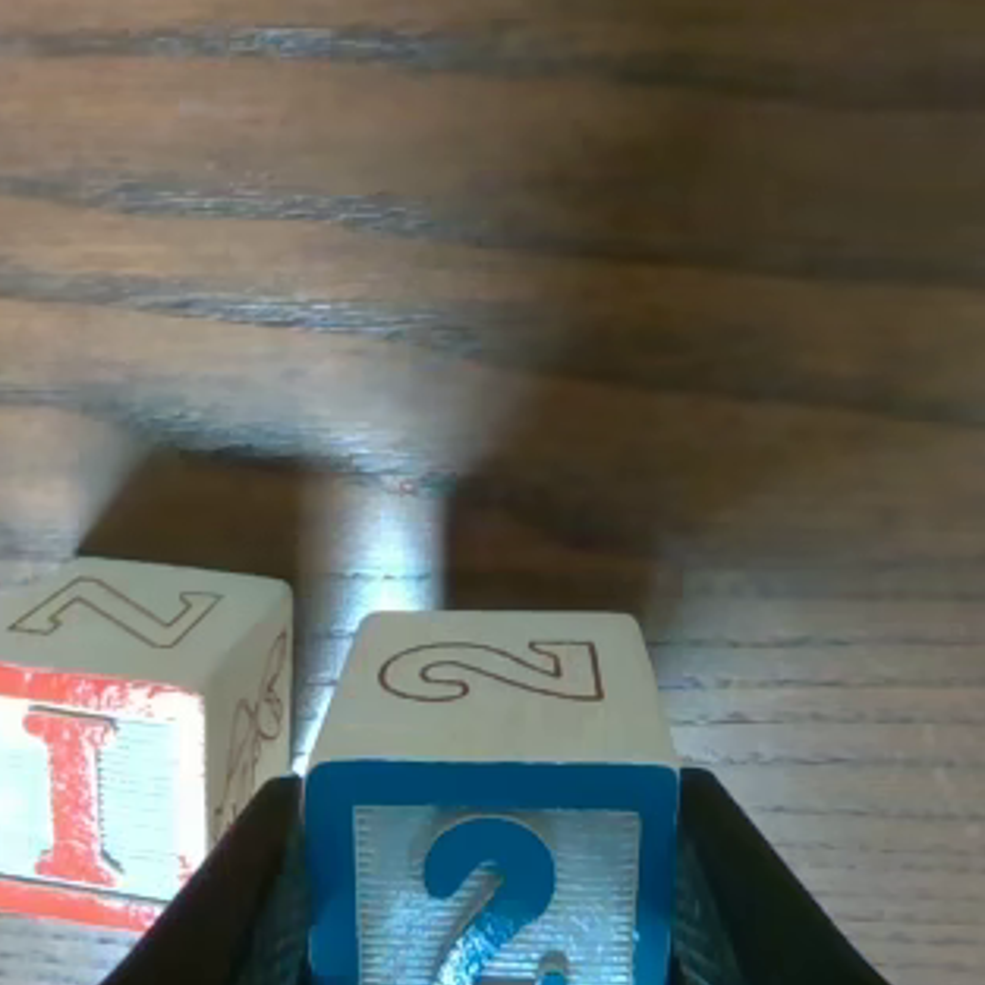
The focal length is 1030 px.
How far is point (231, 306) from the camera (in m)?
0.120
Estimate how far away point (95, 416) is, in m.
0.126
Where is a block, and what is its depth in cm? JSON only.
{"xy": [114, 684], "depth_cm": 10.1}
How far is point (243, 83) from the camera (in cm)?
11.4
